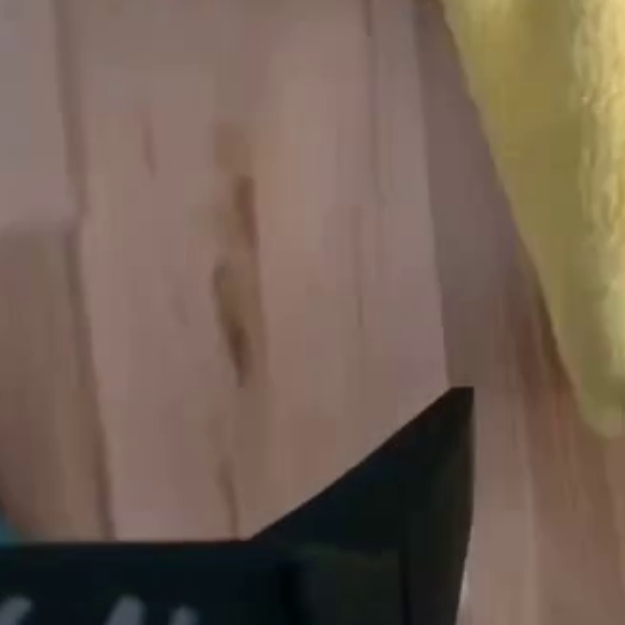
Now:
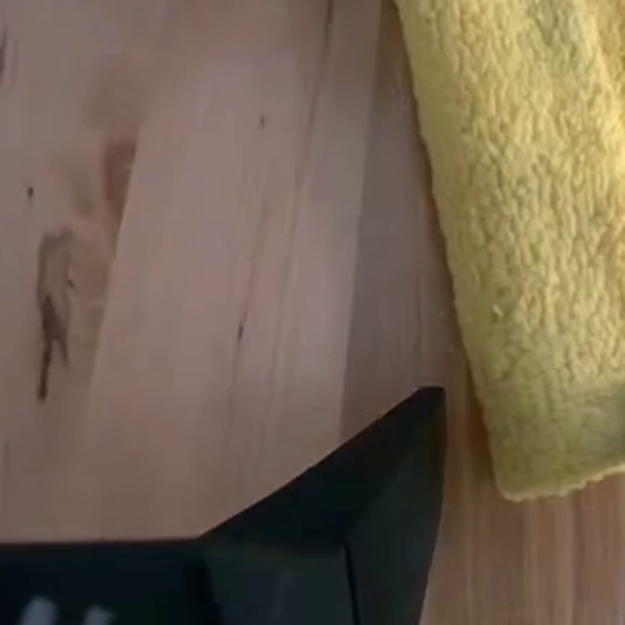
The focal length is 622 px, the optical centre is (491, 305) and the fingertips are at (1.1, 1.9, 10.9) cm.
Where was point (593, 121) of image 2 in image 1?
[613, 103]
